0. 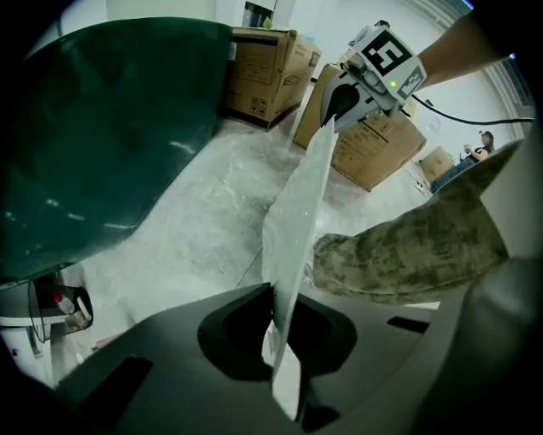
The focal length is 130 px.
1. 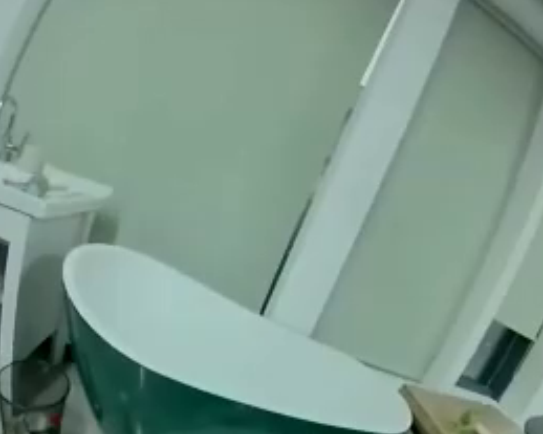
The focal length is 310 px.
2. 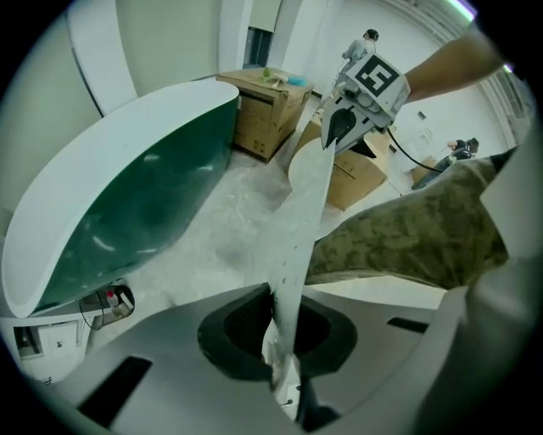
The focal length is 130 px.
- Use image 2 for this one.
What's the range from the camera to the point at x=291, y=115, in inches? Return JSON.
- {"value_in": 29.6}
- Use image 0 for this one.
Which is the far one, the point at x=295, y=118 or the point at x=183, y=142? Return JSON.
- {"value": "point at x=295, y=118"}
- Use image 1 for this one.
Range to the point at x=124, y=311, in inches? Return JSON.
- {"value_in": 40.5}
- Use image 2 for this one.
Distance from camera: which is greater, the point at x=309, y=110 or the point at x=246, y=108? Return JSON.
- {"value": "point at x=309, y=110"}
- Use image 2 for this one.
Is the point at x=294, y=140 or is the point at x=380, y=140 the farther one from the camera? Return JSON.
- {"value": "point at x=294, y=140"}
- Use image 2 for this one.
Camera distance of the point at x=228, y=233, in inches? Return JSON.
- {"value_in": 29.4}
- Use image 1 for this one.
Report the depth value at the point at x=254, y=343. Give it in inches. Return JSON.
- {"value_in": 50.1}
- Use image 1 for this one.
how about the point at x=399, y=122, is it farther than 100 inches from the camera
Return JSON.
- {"value": false}
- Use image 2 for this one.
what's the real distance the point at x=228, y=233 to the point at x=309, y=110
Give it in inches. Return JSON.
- {"value_in": 91.6}
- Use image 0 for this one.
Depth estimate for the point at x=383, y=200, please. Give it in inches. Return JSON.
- {"value_in": 28.9}
